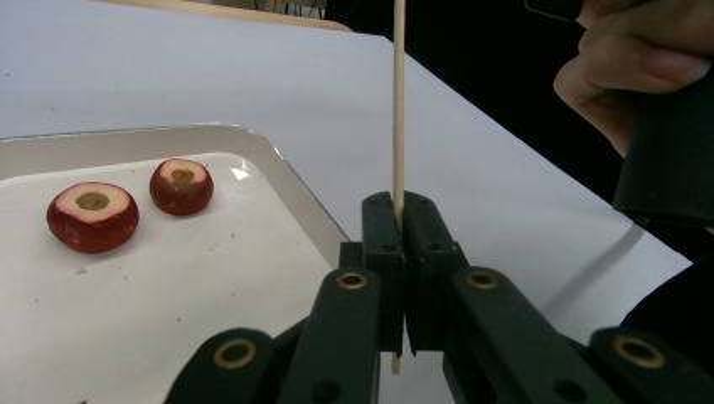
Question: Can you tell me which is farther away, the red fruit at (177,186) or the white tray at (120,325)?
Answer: The red fruit

